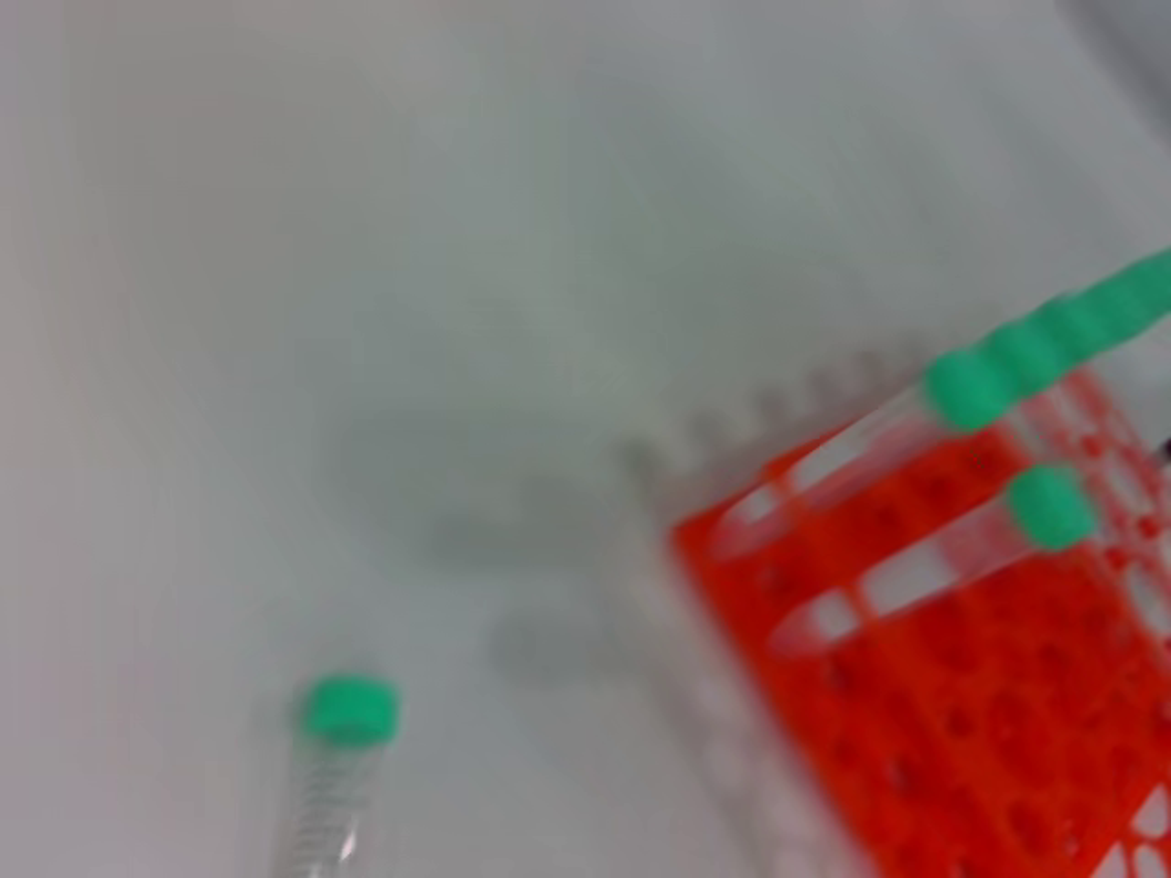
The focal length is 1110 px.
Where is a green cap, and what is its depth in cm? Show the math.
Location: (1051, 507)
Opposite edges: (1027, 471), (1073, 543)
Apparent size = sqrt((1073 - 1027)^2 + (543 - 471)^2) = 85 px
True size ≈ 2.0 cm
Depth = focal length * true size / apparent size = 1110 * 2.0 / 85 = 26.1 cm
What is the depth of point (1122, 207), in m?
0.698
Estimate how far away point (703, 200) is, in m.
0.460
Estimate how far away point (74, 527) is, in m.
0.262
